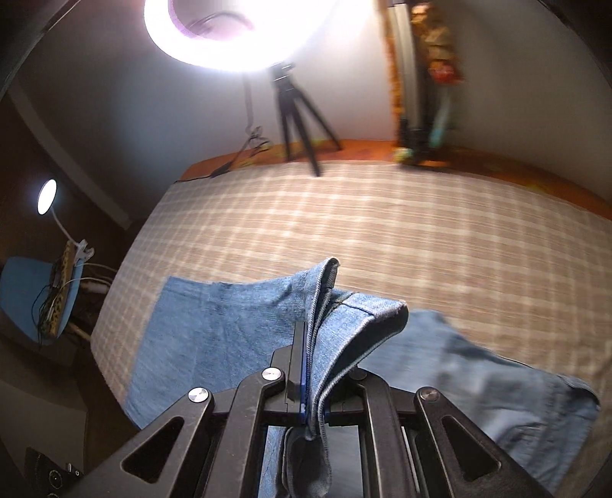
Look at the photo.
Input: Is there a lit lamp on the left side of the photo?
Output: Yes, a small one.
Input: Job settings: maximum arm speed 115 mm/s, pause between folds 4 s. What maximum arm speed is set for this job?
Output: 115 mm/s
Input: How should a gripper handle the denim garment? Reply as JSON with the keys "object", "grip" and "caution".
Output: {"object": "denim garment", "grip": "pinch a folded edge firmly between the jaws", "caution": "lift slowly so the fabric does not slip or bunch up"}
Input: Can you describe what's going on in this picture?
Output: A black two-jaw gripper is pinching a fold of blue denim on a checkered cloth surface, with a bright ring-shaped light and other items behind it.
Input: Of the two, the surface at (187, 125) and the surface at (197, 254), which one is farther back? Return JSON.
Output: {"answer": "surface at (187, 125)"}
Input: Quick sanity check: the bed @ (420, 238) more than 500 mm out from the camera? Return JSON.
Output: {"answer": false}
